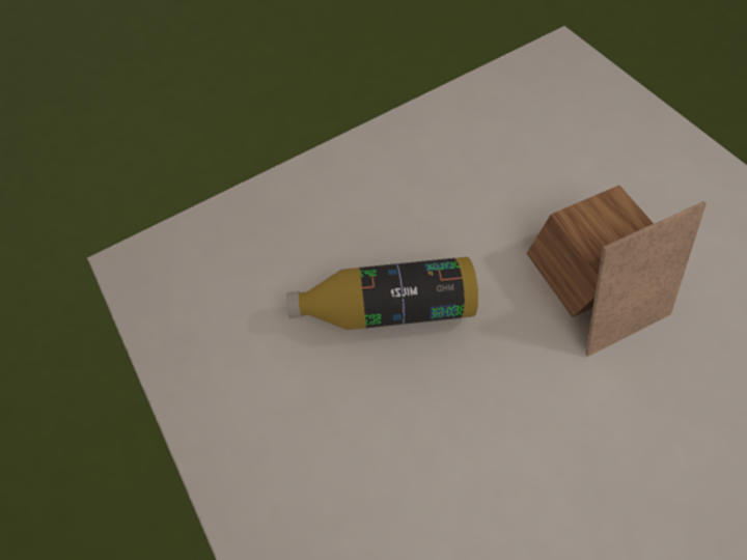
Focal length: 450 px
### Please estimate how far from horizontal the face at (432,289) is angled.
23°

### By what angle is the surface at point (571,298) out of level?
90°

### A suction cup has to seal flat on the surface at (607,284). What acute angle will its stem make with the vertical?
64°

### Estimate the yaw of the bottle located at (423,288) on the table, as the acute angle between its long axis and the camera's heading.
84°

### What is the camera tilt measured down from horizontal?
64°

